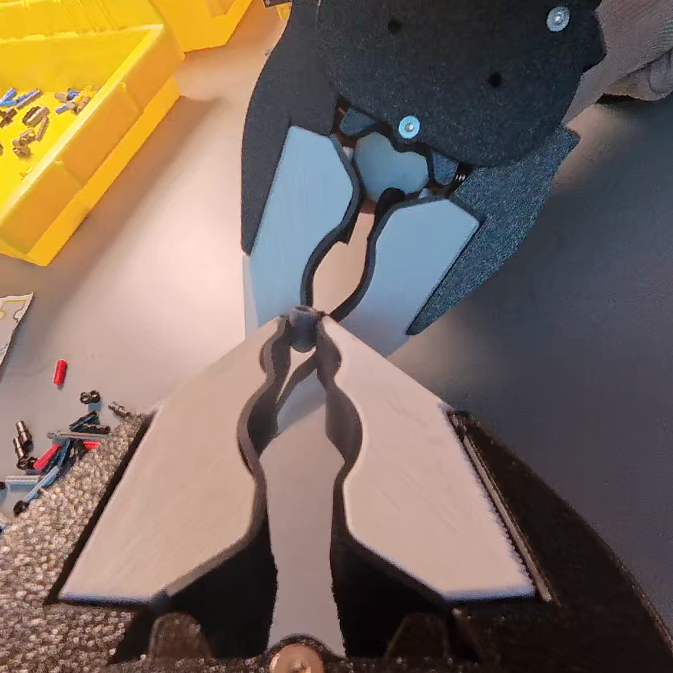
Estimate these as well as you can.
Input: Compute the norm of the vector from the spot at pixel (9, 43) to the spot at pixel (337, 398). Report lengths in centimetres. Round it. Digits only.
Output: 55
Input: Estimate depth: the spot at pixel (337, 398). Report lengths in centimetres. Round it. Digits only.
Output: 11
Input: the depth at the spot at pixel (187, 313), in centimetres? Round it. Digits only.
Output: 28
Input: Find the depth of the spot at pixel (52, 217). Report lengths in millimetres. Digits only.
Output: 317
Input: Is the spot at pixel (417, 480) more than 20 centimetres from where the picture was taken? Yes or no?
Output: no
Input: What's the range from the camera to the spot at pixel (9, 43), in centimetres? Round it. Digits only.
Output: 45
